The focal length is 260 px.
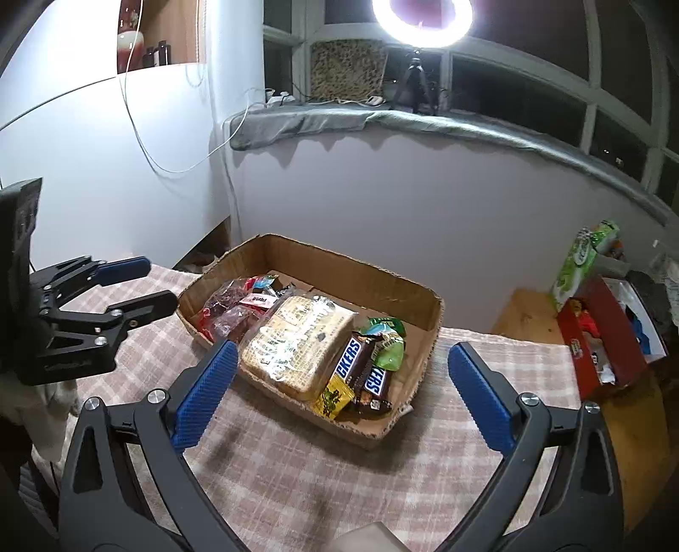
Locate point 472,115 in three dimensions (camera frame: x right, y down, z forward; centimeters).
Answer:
(65.3, -75.9, 101.7)

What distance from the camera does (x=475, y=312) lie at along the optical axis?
79.4 centimetres

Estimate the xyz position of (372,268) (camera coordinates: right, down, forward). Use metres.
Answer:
(0.036, 0.000, 0.296)

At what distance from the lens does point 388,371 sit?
0.761 ft

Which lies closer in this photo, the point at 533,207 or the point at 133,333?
the point at 133,333

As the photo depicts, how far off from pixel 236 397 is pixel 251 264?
185 mm

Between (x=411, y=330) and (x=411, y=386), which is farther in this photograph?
(x=411, y=330)

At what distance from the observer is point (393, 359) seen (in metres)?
0.231

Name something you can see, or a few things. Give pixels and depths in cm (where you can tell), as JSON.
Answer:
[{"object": "small yellow packet", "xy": [333, 397], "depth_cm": 20.8}, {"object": "large cracker pack", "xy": [296, 344], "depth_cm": 24.4}, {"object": "shallow cardboard box", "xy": [352, 267], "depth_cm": 30.9}, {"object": "red box", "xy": [602, 339]}, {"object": "green carton", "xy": [582, 259]}, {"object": "checked tablecloth", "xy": [322, 475], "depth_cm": 17.4}]

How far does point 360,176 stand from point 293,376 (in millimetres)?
542

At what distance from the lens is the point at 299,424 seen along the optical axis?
0.701ft

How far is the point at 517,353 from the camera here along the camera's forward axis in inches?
10.22

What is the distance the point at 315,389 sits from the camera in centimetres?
21.5

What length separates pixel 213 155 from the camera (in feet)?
2.187

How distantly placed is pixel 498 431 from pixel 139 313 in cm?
19.2

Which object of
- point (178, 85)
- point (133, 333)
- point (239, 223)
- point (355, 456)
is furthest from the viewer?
point (239, 223)

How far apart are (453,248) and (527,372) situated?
48.8 centimetres

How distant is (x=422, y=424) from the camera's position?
0.209 meters
